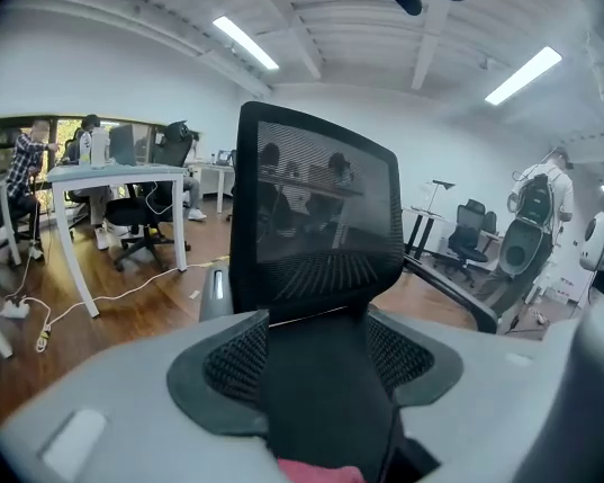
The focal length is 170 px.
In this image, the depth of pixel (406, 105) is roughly 189 centimetres.
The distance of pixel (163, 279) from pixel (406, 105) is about 362 centimetres.
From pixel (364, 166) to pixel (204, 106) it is 362 centimetres.
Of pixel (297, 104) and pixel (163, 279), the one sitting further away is pixel (297, 104).
